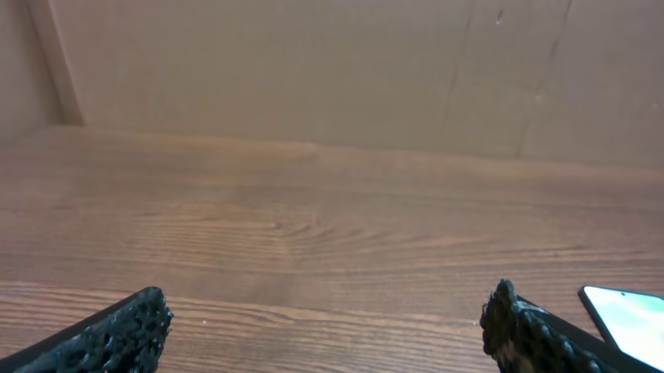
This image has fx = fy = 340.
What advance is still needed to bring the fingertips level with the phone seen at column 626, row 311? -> 154mm
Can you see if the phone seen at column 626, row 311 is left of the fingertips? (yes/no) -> no
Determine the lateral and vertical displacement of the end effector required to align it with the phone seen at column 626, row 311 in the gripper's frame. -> 269mm right, 165mm down
